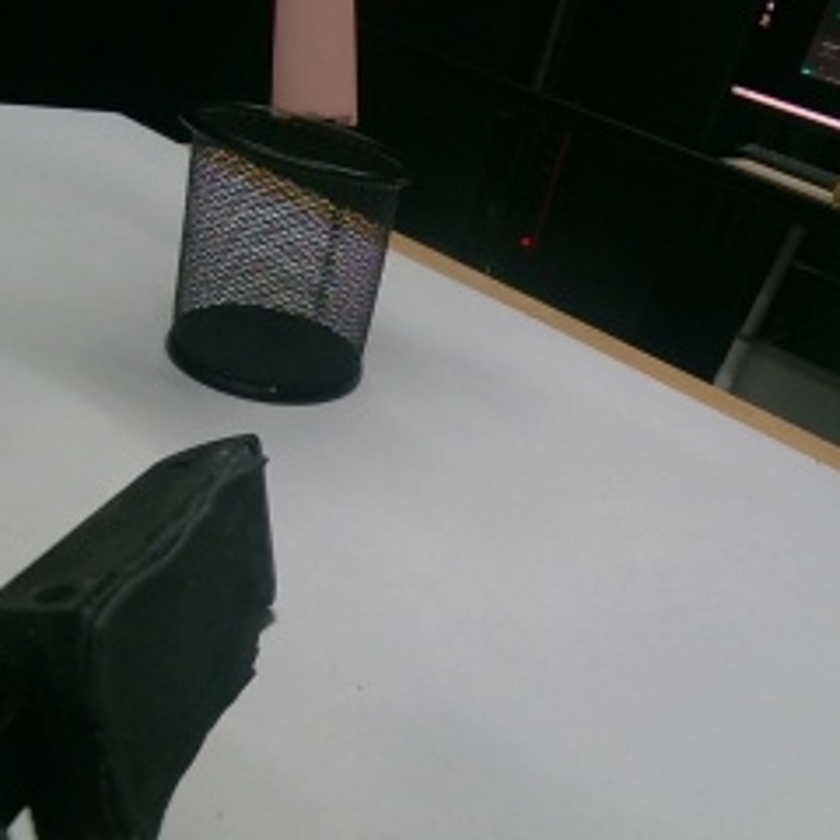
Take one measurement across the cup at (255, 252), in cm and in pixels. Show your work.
True size ≈ 7.6 cm
Opposite edges: (183, 236), (381, 280)
Apparent size = √((381 − 183)² + (280 − 236)²) = 203 px
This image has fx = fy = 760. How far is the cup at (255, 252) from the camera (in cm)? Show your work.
Depth = focal length × true size ÷ apparent size = 760 × 7.6 ÷ 203 = 28.5 cm
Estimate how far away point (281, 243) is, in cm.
27.8
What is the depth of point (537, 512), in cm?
30.0
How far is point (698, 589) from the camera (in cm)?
28.8
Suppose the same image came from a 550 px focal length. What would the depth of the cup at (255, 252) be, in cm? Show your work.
Depth = focal length × true size ÷ apparent size = 550 × 7.6 ÷ 203 = 20.6 cm
